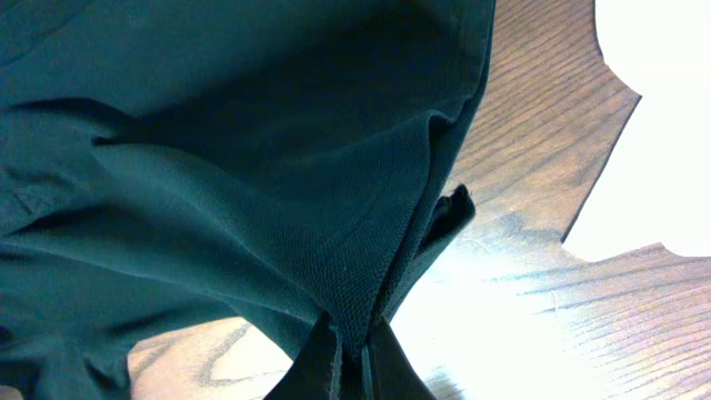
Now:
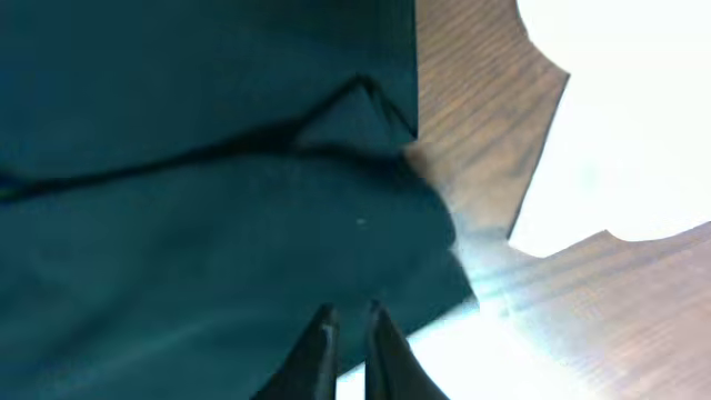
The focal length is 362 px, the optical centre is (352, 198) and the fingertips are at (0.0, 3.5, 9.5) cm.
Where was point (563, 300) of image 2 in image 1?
[610, 304]
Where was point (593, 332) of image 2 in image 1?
[638, 340]
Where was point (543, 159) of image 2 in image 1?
[606, 171]
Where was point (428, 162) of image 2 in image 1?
[494, 165]
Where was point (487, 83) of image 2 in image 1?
[560, 99]
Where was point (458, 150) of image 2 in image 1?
[524, 156]
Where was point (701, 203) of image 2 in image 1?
out of view
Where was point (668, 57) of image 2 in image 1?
out of view
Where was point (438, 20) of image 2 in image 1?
[520, 39]
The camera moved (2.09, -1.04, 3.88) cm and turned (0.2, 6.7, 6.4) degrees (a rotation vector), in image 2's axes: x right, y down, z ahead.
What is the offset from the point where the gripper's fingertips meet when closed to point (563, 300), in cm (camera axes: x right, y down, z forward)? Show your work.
Same point in image 1: (610, 304)
Lens distortion: small
Without the rotation = (610, 304) rotated by (-0.2, -6.7, -6.4) degrees = (560, 273)
Parallax in y = 273 - 300 = -27 px
Pixels from centre = 273 - 198 = 75 px
Depth = (focal length × move down - pixels from centre × move ahead) / parallax = (362 × (-1.04) - 75 × 3.88) / (-27) = (-376.48 - 291) / (-27) = -667.48 / (-27) = 24.7 cm
Right of the camera ≈ 14.6 cm
Down from the camera ≈ 7.1 cm
From the fingertips = (right, down, depth) - fingertips = (14.6, 7.1, 24.7) - (0.0, 3.5, 9.5) = (14.6, 3.6, 15.2) cm
Is that point where the fingertips would close? no
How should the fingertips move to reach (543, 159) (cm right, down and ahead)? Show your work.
Same point in image 1: (606, 171)
Lens distortion: small
Without the rotation = (606, 171) rotated by (-0.2, -6.7, -6.4) degrees = (543, 150)
Parallax in y = 150 - 159 = -9 px, too small to triangulate
Estimated depth ≈ 22.4 cm
Right of the camera ≈ 12.0 cm
Down from the camera ≈ -2.4 cm
From the fingertips = (right, down, depth) - fingertips = (12.0, -2.4, 22.4) - (0.0, 3.5, 9.5) = (12.0, -5.9, 12.9) cm
Is that point where the fingertips would close? no
